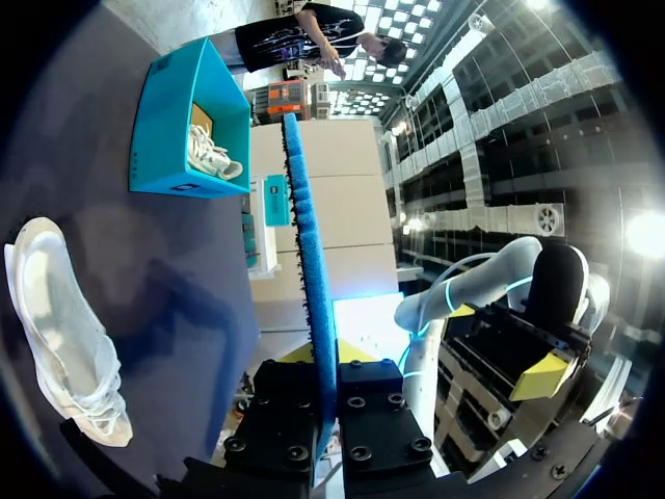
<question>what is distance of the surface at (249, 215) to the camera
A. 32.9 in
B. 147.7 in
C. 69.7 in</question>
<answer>C</answer>
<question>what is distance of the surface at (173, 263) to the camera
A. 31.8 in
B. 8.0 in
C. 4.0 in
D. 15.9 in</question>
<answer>D</answer>
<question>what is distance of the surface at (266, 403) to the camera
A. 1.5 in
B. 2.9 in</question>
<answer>B</answer>
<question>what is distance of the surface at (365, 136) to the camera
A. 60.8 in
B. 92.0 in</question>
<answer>B</answer>
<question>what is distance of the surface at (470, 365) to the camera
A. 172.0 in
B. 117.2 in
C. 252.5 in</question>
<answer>A</answer>
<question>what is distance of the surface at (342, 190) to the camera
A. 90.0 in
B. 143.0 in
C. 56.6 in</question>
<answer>A</answer>
